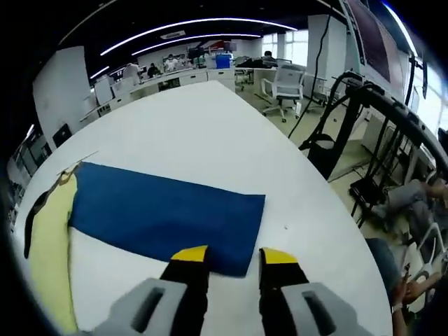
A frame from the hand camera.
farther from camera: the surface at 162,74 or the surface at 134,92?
the surface at 162,74
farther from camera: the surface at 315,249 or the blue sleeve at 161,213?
the blue sleeve at 161,213
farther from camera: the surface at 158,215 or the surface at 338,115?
the surface at 338,115
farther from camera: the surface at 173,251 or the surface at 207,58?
the surface at 207,58
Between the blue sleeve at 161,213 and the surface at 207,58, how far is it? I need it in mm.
2859 mm
